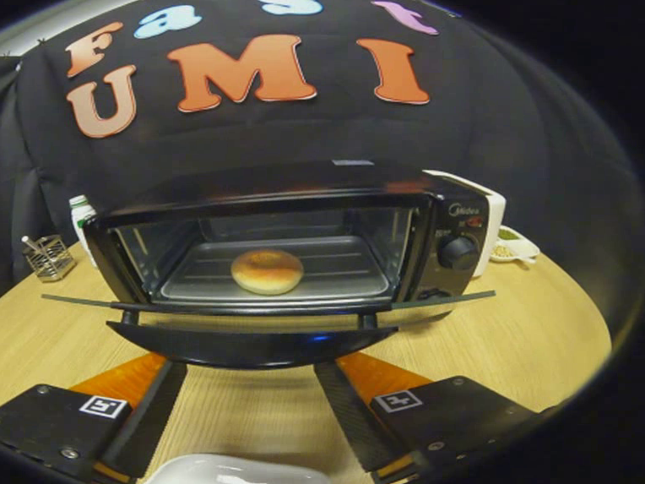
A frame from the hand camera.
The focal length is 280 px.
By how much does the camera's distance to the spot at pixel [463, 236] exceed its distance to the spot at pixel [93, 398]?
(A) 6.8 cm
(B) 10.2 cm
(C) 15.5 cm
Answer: C
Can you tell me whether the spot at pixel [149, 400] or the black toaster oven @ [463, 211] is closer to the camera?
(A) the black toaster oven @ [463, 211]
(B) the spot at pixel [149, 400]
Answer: B
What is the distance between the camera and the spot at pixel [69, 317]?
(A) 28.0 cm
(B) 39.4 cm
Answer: A
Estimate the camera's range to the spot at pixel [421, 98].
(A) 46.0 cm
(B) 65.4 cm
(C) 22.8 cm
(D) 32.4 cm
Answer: B
